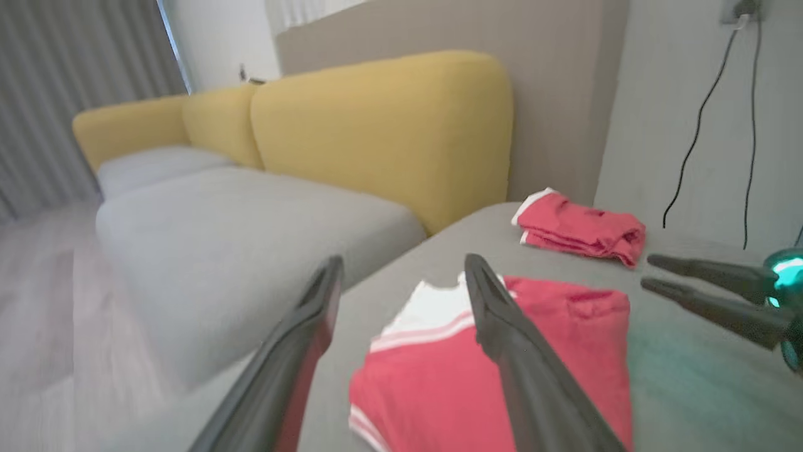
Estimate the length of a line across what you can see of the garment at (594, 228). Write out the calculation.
True size ≈ 18.9 cm
Edge pixels: (517, 211), (644, 240)
Size in pixels = √((644 − 517)² + (240 − 211)²) = 130 px
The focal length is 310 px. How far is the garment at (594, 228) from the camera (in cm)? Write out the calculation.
Depth = focal length × true size / size in pixels = 310 × 18.9 / 130 = 45.1 cm
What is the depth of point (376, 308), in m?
0.382
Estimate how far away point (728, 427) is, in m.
0.222
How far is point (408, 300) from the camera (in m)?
0.385
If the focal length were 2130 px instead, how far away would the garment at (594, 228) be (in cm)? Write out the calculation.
Depth = focal length × true size / size in pixels = 2130 × 18.9 / 130 = 309.7 cm
